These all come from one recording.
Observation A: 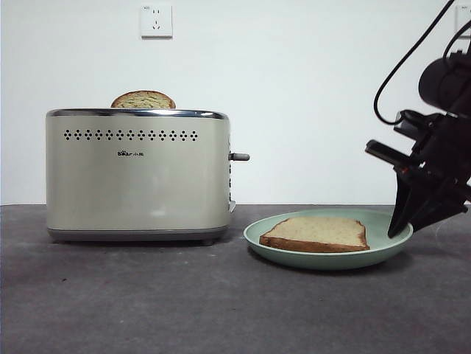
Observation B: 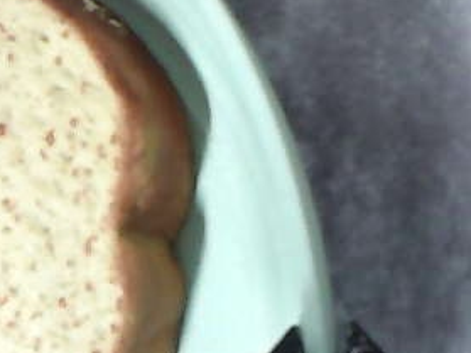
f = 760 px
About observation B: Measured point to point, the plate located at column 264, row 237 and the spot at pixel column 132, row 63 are 4.2 centimeters apart.
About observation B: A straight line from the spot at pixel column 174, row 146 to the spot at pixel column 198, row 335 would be 3.9 centimeters long.
